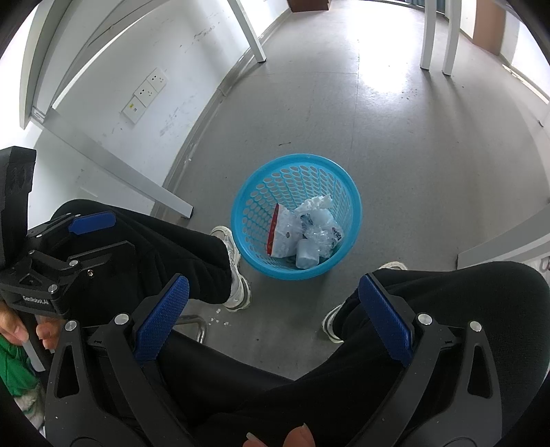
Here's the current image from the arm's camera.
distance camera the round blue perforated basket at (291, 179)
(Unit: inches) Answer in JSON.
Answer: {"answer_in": 20.5}
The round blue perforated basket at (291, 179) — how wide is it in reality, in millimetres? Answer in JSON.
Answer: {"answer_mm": 266}
